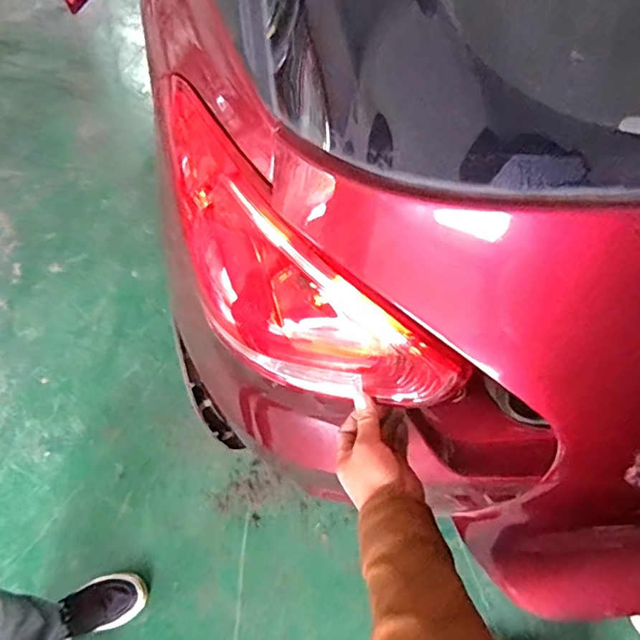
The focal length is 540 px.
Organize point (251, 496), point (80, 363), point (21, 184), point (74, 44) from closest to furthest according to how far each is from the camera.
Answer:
point (251, 496) → point (80, 363) → point (21, 184) → point (74, 44)

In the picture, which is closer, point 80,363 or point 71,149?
point 80,363

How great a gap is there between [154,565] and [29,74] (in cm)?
192.6

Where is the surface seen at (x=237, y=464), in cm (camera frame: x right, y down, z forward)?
(-21.4, 37.6, 140.5)

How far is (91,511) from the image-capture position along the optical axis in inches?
55.17

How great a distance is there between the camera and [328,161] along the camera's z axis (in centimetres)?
39.1

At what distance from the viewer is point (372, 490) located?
1.747ft

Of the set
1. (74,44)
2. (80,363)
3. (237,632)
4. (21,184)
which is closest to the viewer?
(237,632)

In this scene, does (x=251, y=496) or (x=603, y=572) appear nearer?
(x=603, y=572)

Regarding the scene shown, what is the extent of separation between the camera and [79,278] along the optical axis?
68.72 inches

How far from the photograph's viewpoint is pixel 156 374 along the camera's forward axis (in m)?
1.571

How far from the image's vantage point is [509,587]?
53.8 cm

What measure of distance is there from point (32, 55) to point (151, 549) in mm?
2004

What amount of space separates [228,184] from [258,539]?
1.016 meters

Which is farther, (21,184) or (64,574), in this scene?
(21,184)

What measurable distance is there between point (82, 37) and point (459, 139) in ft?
7.743

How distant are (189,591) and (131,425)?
473 mm

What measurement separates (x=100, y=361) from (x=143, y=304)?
209mm

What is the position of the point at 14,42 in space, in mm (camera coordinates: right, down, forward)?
(-1229, -1117, 2175)

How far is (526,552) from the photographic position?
54.4 cm

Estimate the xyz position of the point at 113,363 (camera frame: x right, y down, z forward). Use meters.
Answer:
(-0.611, 0.129, 1.600)

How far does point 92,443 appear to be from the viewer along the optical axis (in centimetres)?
149.8

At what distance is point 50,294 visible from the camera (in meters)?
1.688
